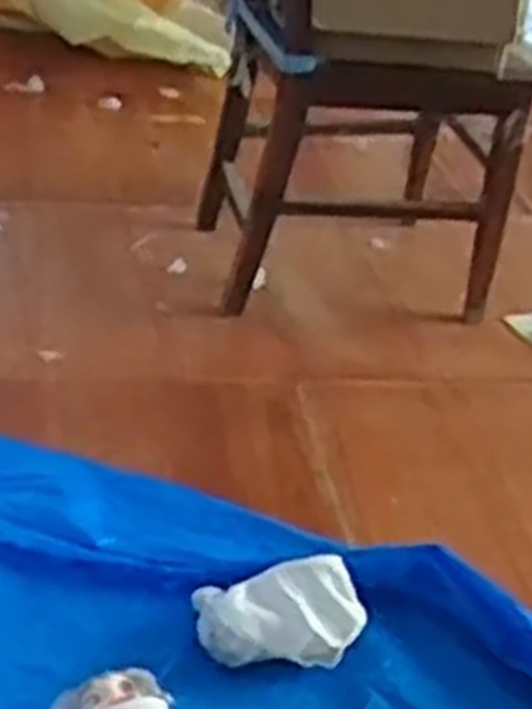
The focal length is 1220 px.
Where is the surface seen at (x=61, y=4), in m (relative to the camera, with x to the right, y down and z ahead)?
(-0.422, -0.719, 2.544)

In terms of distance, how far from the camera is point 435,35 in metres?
1.62

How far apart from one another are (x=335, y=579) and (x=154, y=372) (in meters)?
0.53

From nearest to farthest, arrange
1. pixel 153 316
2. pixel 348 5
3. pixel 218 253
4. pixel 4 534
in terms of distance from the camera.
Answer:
pixel 4 534
pixel 348 5
pixel 153 316
pixel 218 253

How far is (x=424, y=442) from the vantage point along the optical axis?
1719 mm

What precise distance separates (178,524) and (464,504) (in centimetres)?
35.0

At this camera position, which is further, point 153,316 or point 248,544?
point 153,316

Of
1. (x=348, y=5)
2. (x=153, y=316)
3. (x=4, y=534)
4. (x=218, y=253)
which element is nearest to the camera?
(x=4, y=534)

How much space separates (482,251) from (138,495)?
694 millimetres

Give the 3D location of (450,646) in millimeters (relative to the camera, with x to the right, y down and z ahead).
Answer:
(198, 313, 1311)

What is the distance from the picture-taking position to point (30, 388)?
5.550ft

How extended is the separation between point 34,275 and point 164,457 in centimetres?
40.9

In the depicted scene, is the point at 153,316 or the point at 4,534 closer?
the point at 4,534

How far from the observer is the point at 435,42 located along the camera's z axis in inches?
64.43

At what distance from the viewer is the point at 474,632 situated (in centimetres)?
131.9

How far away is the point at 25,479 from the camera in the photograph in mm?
1453

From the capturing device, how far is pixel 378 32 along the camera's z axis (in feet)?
5.39

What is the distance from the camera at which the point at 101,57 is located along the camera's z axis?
263.5 cm

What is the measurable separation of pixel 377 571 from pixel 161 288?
724 millimetres

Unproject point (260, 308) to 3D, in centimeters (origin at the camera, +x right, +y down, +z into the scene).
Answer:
(-1.0, -7.3, 196.4)

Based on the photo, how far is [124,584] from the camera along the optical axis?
135.7 centimetres

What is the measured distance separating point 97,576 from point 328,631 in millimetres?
277

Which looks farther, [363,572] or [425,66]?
[425,66]
